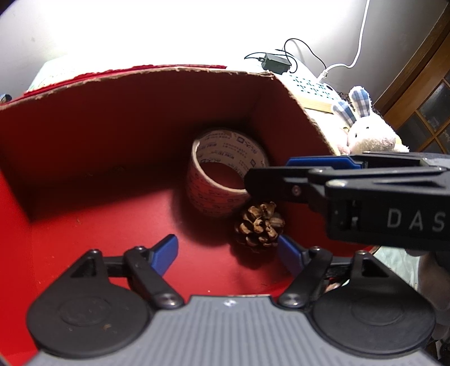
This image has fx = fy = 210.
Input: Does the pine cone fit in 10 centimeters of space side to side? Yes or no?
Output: yes
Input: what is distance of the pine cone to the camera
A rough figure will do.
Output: 19 centimeters
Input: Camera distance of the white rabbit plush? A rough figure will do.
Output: 23 centimeters
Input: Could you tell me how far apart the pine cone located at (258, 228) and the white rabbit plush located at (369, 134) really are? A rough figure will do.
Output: 20 centimeters
